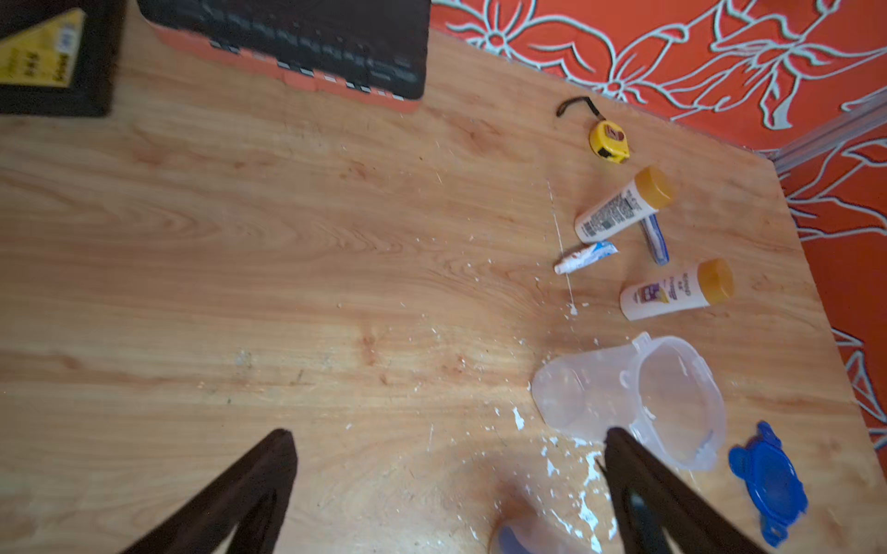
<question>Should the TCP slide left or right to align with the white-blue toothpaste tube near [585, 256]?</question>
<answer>right</answer>
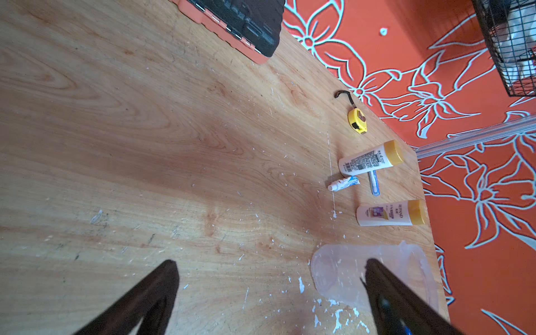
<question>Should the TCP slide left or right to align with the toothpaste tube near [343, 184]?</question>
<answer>right</answer>
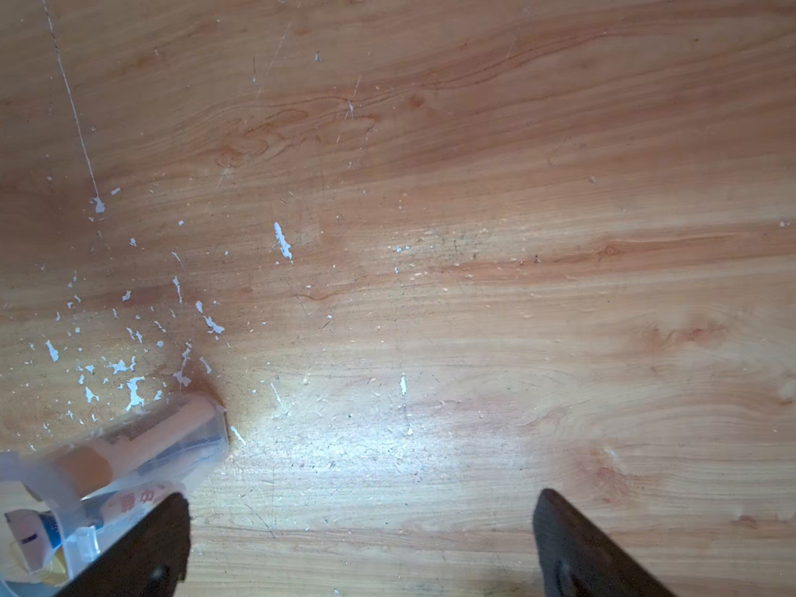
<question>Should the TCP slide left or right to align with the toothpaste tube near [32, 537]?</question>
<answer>left</answer>
